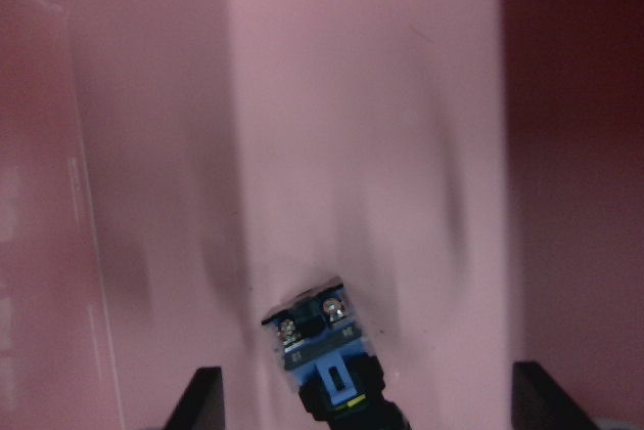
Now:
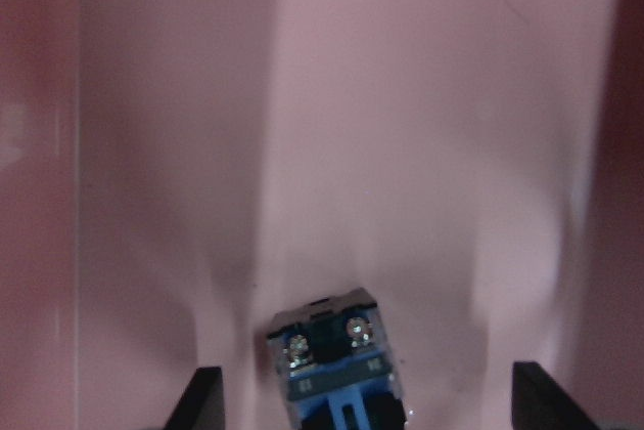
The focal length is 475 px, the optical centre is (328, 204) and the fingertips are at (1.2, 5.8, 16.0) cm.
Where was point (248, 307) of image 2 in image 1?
[248, 306]
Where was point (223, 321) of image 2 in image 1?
[229, 320]
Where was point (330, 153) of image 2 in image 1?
[293, 172]
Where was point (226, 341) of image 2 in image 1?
[234, 334]
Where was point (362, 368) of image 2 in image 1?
[339, 336]
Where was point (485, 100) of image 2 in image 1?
[409, 109]
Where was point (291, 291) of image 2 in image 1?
[281, 288]
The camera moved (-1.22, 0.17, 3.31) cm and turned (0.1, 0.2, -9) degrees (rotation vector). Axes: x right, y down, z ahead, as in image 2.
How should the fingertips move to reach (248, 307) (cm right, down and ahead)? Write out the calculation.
Match in image 1: (248, 306)
Lens distortion: small
With the camera's turn undone = (248, 306) rotated by (-0.1, -0.2, 9) degrees = (231, 293)
Shift in x = 231 - 248 = -17 px
Pixels from centre = 231 - 328 = -97 px
Depth = (focal length * move right - pixels from centre * move ahead) / shift = (475 * (-1.22) - (-97) * 3.31) / (-17) = (-579.5 - (-321.07)) / (-17) = -258.43 / (-17) = 15.2 cm
Right of the camera = (x - centre x) * depth / focal length = (248 - 328) * 15.2 / 475 = -2.6 cm
Down from the camera = (y - centre y) * depth / focal length = (307 - 204) * 15.2 / 475 = 3.3 cm
Offset = (right, down, depth) - fingertips = (-2.6, 3.3, 15.2) - (1.2, 5.8, 16.0) = (-3.8, -2.5, -0.8) cm
Between the fingers? no
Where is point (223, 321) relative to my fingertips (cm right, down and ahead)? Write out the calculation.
Match in image 1: (229, 320)
Lens distortion: small
With the camera's turn undone = (229, 320) rotated by (-0.1, -0.2, 9) degrees = (210, 304)
Shift in y = 304 - 321 = -17 px
Pixels from centre = 304 - 204 = 100 px
Depth = (focal length * move down - pixels from centre * move ahead) / shift = (475 * 0.17 - 100 * 3.31) / (-17) = (80.75 - 331) / (-17) = -250.25 / (-17) = 14.7 cm
Right of the camera = (x - centre x) * depth / focal length = (223 - 328) * 14.7 / 475 = -3.2 cm
Down from the camera = (y - centre y) * depth / focal length = (321 - 204) * 14.7 / 475 = 3.6 cm
Offset = (right, down, depth) - fingertips = (-3.2, 3.6, 14.7) - (1.2, 5.8, 16.0) = (-4.4, -2.2, -1.3) cm
Between the fingers? no
